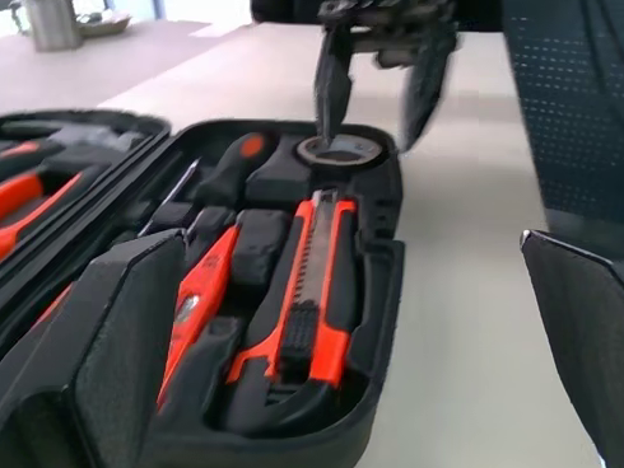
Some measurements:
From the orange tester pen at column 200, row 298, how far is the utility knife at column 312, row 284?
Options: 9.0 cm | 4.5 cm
4.5 cm

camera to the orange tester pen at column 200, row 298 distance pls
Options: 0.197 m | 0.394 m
0.197 m

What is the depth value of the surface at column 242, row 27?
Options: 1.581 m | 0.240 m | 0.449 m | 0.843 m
0.843 m

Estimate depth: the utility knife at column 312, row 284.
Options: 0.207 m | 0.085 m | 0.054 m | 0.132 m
0.207 m

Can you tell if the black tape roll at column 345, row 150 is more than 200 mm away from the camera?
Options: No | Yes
Yes

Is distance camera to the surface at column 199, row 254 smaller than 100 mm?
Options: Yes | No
No

